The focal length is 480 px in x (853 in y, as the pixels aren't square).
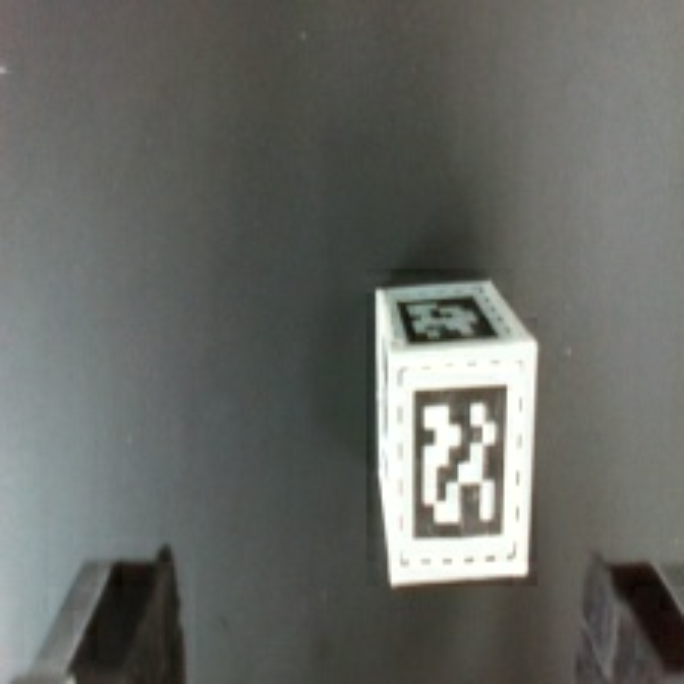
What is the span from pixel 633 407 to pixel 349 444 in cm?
8.0

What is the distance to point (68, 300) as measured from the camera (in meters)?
0.126

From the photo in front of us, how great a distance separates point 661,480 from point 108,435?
0.515 feet

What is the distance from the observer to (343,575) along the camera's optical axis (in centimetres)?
14.2

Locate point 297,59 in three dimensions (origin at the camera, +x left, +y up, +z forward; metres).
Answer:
(0.012, 0.038, 0.118)

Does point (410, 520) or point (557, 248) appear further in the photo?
point (557, 248)

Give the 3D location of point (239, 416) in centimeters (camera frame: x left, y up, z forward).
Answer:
(3.0, -1.2, 13.3)

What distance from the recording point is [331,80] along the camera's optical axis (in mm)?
120

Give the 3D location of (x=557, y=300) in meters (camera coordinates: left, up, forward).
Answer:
(-0.057, 0.005, 0.131)

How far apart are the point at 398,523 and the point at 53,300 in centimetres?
9.4

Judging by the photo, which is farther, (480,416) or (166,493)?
(166,493)

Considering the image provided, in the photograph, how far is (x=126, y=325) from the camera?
0.128 metres

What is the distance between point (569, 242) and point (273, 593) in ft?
0.327

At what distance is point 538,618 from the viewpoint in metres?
0.147

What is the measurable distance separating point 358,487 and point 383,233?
0.136ft

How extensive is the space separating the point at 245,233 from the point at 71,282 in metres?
0.046

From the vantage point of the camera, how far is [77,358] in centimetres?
12.9

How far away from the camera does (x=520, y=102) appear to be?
4.80 inches

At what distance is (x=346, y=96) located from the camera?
4.73 inches

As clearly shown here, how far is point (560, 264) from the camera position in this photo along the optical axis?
0.424 ft
